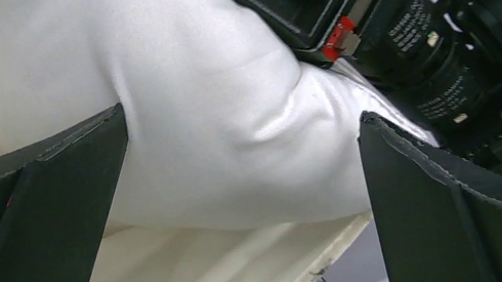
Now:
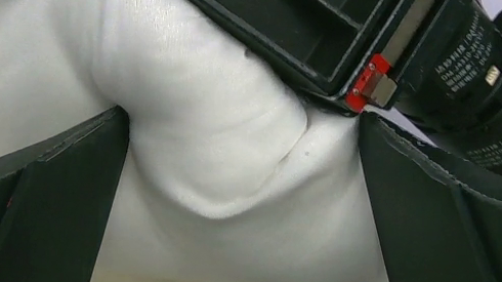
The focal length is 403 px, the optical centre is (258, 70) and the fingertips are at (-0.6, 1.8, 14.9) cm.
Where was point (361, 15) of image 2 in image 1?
out of view
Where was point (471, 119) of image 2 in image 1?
[419, 76]
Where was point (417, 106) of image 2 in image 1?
[376, 66]
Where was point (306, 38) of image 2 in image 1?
[291, 6]
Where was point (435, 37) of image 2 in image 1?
[387, 3]
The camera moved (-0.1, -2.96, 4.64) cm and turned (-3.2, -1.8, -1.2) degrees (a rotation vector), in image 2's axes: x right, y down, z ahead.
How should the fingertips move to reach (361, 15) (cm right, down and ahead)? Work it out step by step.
Same point in image 1: out of view, so can't triangulate
Depth by eye ≈ 13.0 cm
Right of the camera = (x - centre x) × depth / focal length = (361 - 258) × 13.0 / 403 = 3.3 cm
Down from the camera = (y - centre y) × depth / focal length = (15 - 70) × 13.0 / 403 = -1.8 cm
Offset = (right, down, depth) - fingertips = (3.3, -1.8, 13.0) - (-0.6, 1.8, 14.9) = (3.9, -3.6, -1.9) cm
Between the fingers? no
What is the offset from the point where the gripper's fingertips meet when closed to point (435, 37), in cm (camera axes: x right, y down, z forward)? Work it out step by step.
Same point in image 1: (387, 3)
Lens distortion: small
Without the rotation = (387, 3) rotated by (3.2, 1.8, 1.2) degrees = (404, -18)
Shift in y = -18 - 37 = -55 px
Pixels from centre = -18 - 70 = -88 px
Depth = (focal length × move down - pixels from centre × move ahead) / shift = (403 × (-2.96) - (-88) × 4.64) / (-55) = (-1192.88 - (-408.32)) / (-55) = -784.56 / (-55) = 14.3 cm
Right of the camera = (x - centre x) × depth / focal length = (435 - 258) × 14.3 / 403 = 6.3 cm
Down from the camera = (y - centre y) × depth / focal length = (37 - 70) × 14.3 / 403 = -1.2 cm
Offset = (right, down, depth) - fingertips = (6.3, -1.2, 14.3) - (-0.6, 1.8, 14.9) = (6.9, -3.0, -0.6) cm
Between the fingers? no
